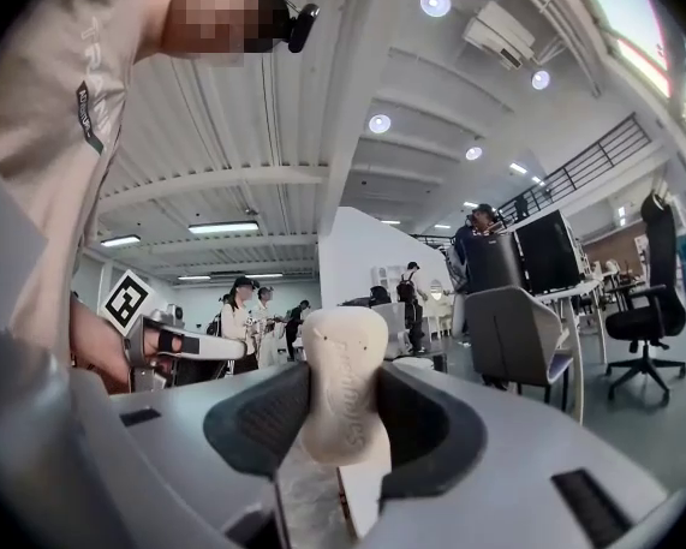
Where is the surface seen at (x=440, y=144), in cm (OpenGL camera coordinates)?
(325.5, 435.0, -488.4)

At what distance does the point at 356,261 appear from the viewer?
13.595 feet

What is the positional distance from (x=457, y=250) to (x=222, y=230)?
313.0 centimetres

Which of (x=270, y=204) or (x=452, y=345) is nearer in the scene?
(x=270, y=204)

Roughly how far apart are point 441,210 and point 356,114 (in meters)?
7.13

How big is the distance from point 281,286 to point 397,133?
5.83m

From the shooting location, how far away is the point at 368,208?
303.13 inches

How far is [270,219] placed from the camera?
302.3 cm

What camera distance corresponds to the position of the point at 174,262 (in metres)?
4.01

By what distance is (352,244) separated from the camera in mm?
4221

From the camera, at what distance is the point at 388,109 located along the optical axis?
3.79 metres

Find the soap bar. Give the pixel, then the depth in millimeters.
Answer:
(346,375), 103 millimeters

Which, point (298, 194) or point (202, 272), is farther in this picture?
point (202, 272)

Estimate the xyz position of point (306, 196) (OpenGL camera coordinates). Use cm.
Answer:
(-53.9, 116.9, -256.5)

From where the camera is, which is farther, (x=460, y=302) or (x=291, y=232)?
(x=291, y=232)

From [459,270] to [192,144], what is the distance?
289.2 centimetres

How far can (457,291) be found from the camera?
56.69 inches

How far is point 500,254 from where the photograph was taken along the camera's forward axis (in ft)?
3.33
